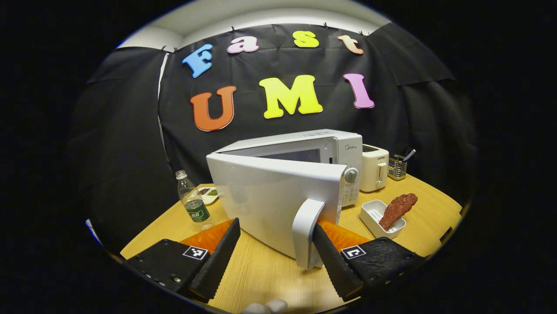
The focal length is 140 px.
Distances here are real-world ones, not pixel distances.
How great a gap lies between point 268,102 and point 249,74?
24.2cm

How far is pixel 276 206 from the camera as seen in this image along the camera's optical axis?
175mm

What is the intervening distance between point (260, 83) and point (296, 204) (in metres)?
0.767

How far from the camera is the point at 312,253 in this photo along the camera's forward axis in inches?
5.08

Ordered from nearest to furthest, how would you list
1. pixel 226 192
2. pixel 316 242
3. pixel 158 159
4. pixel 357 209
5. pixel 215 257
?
pixel 215 257 < pixel 316 242 < pixel 226 192 < pixel 357 209 < pixel 158 159

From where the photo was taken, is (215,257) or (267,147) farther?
(267,147)

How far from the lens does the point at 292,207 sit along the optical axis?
0.157 m

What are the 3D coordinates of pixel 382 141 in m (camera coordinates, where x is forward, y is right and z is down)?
(0.683, 0.664, -0.126)

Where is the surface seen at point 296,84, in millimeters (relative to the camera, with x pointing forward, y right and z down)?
(683, 114, -481)

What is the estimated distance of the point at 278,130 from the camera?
0.745 metres

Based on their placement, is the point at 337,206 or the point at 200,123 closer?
the point at 337,206

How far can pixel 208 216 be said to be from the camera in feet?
1.064

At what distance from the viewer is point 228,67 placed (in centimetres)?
63.8

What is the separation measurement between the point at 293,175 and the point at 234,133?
67.1cm

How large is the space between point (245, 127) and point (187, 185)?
0.521 metres

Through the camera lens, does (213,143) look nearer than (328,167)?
No

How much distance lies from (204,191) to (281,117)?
0.594 meters

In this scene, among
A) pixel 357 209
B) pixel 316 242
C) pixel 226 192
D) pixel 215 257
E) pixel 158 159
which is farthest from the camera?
pixel 158 159

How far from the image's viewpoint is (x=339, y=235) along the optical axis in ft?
0.313

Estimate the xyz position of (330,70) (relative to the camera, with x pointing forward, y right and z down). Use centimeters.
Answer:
(64.8, 33.4, -62.5)

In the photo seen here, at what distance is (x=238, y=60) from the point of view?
24.71 inches

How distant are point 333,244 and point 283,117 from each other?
0.729 m

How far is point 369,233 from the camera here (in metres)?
0.234
